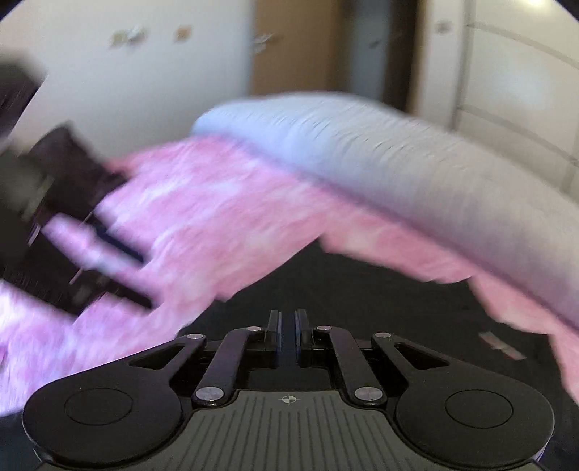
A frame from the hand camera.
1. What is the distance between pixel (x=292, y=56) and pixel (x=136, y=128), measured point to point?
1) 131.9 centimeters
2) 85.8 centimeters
1) 131.9 centimeters
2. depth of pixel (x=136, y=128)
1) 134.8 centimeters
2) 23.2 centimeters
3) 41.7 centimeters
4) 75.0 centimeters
1) 134.8 centimeters
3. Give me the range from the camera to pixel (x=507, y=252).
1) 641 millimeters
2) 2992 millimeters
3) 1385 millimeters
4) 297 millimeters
4) 297 millimeters
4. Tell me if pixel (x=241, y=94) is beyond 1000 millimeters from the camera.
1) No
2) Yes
2) Yes
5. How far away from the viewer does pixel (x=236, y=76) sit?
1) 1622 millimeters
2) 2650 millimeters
1) 1622 millimeters
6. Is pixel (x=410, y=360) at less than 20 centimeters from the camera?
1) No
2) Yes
2) Yes
